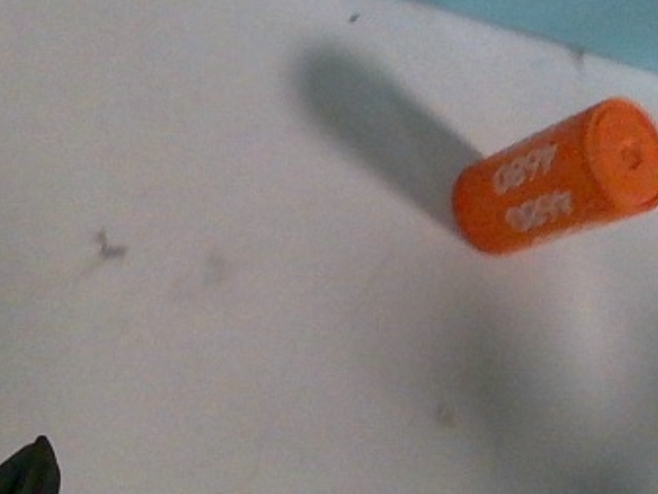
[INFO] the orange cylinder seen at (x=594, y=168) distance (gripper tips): 0.216 meters
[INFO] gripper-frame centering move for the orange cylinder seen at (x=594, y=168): 0.102 meters right, 0.034 meters down
